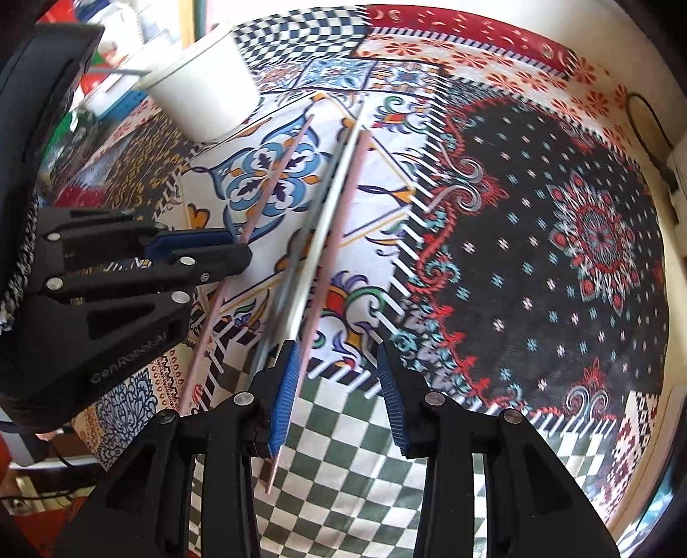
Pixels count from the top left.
Estimate depth: the spot at pixel (473, 198).
=> Somewhere near 5.4 in.
Could you estimate how far the spot at pixel (255, 94) is from the camera?
=> 7.4 in.
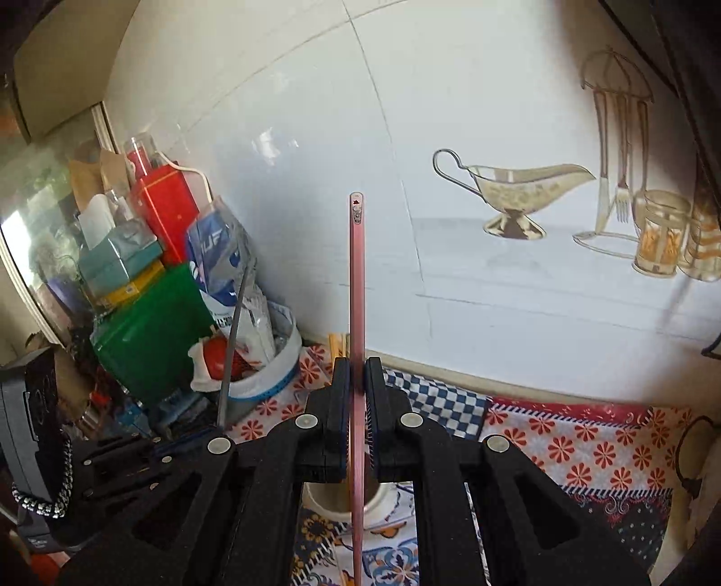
Estimate depth: the spot at pixel (150, 188).
=> Somewhere near 14.9 in.
Could you estimate how far the spot at pixel (175, 414) is from the camera?
=> 15.6 in.
